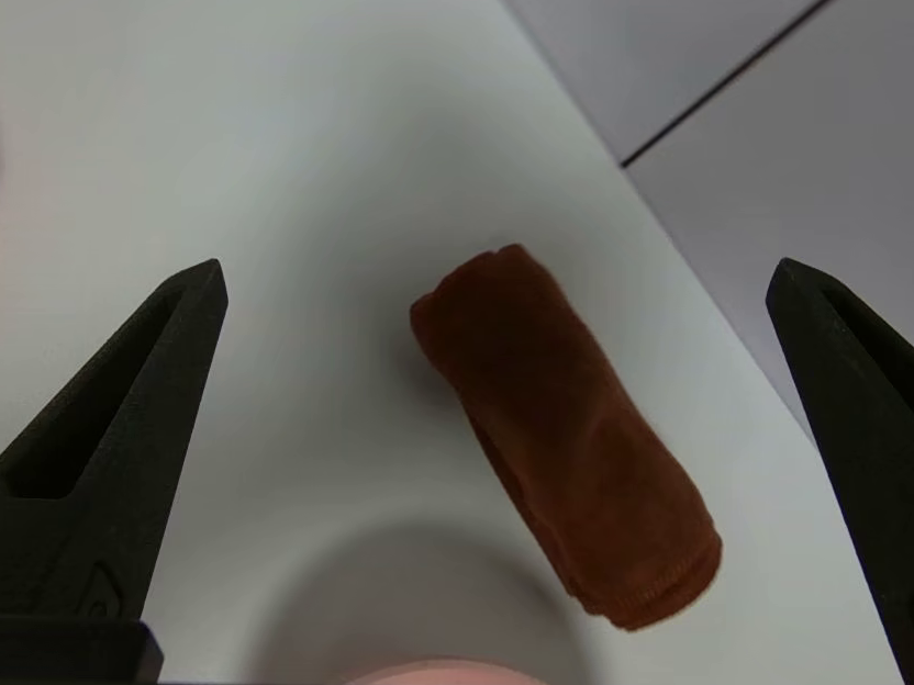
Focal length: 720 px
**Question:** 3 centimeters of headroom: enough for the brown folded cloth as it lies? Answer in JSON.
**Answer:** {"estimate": false}

